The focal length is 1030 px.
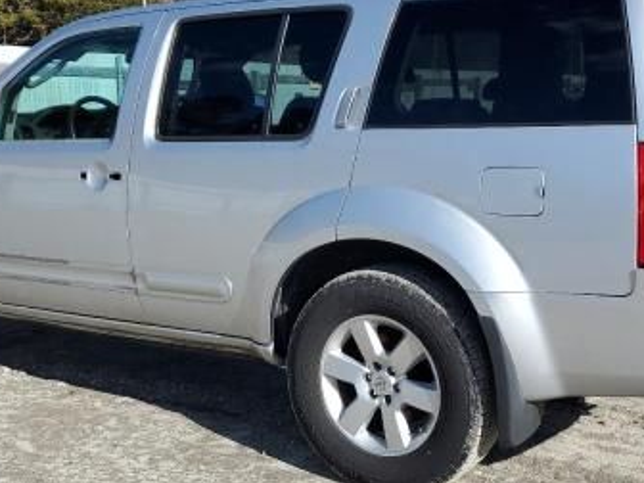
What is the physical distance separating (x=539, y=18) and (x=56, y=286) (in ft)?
8.64

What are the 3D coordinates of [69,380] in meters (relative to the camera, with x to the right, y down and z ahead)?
(-1.38, 0.76, 5.67)

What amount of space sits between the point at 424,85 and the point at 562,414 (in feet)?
6.07

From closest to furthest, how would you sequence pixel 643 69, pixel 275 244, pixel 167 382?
pixel 643 69 → pixel 275 244 → pixel 167 382

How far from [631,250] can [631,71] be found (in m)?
0.59

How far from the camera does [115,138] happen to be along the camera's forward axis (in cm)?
465

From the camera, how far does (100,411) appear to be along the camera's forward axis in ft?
16.7

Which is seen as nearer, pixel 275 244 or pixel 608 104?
pixel 608 104

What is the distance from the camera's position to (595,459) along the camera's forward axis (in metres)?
4.29

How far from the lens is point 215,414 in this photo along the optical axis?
500 centimetres

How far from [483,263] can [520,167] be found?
1.16 ft

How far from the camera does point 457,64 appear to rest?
12.4 feet

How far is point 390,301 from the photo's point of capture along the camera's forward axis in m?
3.75

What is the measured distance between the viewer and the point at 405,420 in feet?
12.6

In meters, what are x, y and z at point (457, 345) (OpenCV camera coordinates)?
(0.48, 0.37, 3.63)

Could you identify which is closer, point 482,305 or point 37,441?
point 482,305

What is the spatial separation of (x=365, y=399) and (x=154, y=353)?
2.61m

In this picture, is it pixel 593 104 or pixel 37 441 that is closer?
pixel 593 104

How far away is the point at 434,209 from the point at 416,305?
1.15 feet

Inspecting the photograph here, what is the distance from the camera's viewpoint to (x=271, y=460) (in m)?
4.35

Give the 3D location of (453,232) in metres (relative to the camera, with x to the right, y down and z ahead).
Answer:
(0.46, -0.03, 3.60)

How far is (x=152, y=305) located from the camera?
4.59 metres

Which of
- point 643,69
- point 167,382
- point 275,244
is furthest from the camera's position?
point 167,382
